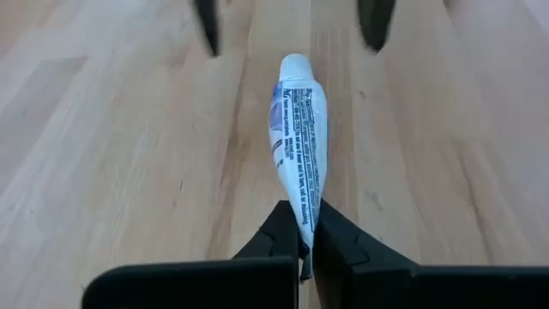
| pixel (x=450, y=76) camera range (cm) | 15.5 |
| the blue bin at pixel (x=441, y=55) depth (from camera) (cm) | Not in the image |
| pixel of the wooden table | (x=129, y=154) |
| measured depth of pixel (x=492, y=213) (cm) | 11.4 |
